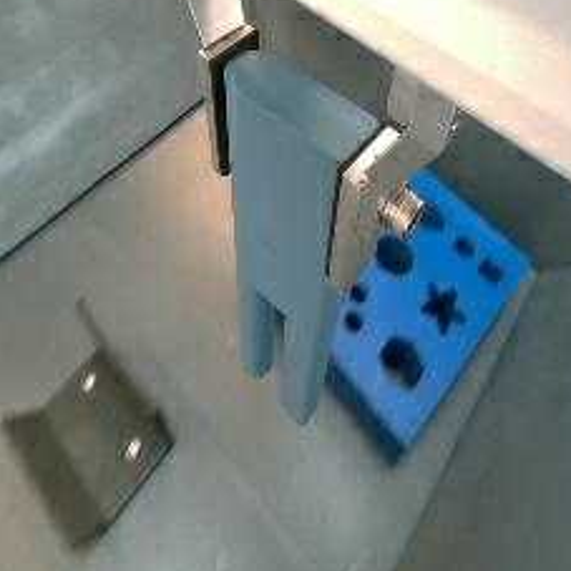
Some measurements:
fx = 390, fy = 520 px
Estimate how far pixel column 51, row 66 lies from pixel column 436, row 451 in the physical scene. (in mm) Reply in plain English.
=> The direct distance between pixel column 436, row 451 and pixel column 51, row 66 works out to 576 millimetres.
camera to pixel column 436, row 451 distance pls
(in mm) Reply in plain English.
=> Pixel column 436, row 451 has a depth from the camera of 402 millimetres.
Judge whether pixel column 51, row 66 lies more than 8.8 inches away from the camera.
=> Yep.
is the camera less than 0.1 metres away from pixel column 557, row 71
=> Yep.
